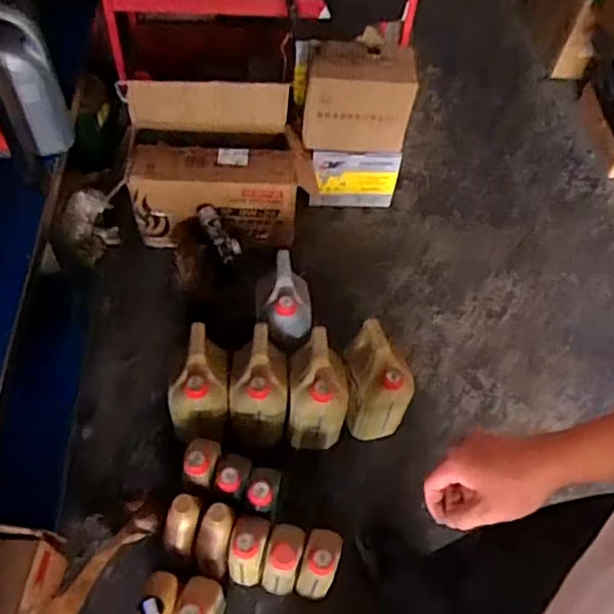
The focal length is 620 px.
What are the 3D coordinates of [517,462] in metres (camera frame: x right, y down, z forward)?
(0.175, 0.130, 0.515)

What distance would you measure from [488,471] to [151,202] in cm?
132.2

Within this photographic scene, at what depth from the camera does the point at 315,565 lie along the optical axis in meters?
1.107

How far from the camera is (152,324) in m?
1.677

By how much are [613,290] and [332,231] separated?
0.847 meters

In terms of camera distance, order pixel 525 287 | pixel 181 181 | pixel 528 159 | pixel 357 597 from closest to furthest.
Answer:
pixel 357 597 < pixel 181 181 < pixel 525 287 < pixel 528 159

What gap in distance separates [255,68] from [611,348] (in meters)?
1.321

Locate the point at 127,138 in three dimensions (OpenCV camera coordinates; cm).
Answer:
(-50.0, -47.0, 174.3)

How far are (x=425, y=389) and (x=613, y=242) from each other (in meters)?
0.827

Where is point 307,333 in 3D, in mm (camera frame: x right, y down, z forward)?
(0, 61, 1408)

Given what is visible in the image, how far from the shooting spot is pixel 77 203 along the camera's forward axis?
5.201 ft

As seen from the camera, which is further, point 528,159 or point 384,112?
point 528,159

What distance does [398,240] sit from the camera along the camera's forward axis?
1.878 m

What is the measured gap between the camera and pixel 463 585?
1.021m

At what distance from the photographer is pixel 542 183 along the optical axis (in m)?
2.057

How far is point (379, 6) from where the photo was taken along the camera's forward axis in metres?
1.598

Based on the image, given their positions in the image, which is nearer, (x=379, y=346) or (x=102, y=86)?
(x=379, y=346)

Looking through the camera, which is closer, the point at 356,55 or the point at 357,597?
the point at 357,597

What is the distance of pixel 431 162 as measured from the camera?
2090mm

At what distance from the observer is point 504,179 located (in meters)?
2.083

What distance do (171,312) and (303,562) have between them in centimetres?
85.1

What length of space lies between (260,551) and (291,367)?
388mm

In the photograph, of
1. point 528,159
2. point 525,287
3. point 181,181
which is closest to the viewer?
point 181,181
